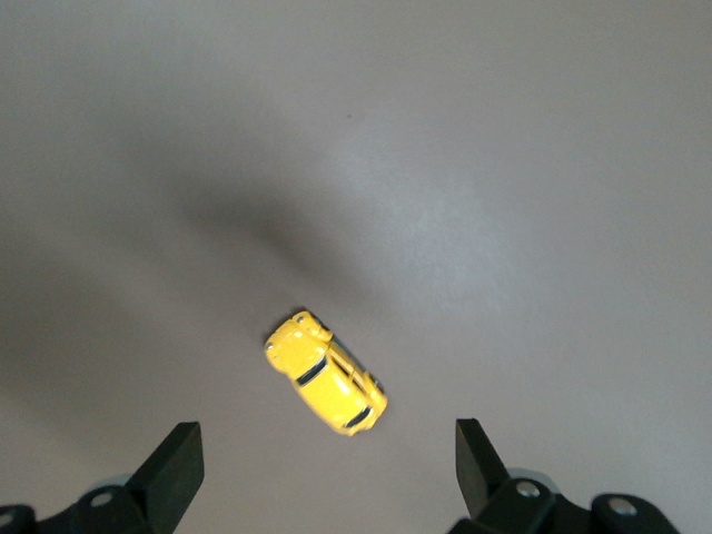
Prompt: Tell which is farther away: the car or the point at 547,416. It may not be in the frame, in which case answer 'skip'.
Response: The point at 547,416.

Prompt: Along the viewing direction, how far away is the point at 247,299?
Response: About 33.9 centimeters.

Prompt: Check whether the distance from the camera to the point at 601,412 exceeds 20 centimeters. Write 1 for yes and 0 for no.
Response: 1

